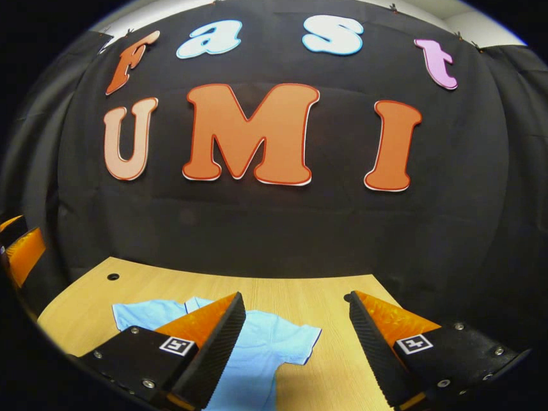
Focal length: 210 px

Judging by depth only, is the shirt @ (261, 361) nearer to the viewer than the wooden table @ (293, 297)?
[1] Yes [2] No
1

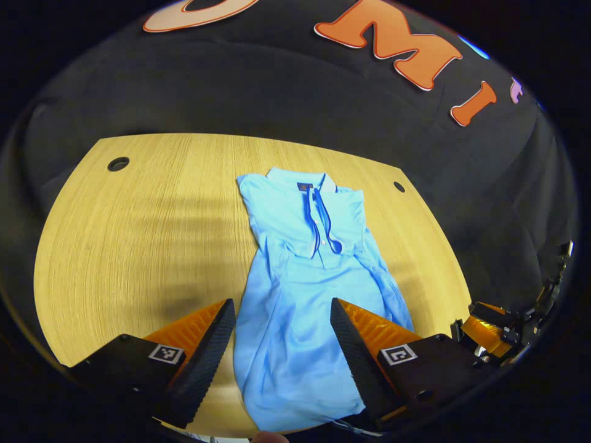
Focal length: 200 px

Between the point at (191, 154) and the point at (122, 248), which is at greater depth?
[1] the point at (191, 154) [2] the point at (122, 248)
1

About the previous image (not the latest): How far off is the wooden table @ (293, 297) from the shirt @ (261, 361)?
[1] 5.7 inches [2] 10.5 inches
2

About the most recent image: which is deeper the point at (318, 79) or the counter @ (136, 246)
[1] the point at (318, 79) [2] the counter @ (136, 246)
1

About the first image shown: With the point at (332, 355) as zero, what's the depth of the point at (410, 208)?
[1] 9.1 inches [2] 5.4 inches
1

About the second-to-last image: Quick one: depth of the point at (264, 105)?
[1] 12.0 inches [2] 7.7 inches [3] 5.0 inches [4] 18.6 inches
4

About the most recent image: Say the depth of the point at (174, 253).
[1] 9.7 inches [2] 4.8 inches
1

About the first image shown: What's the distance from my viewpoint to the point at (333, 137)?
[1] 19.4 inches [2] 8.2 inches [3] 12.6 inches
1

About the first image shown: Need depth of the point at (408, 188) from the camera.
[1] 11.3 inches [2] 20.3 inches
2

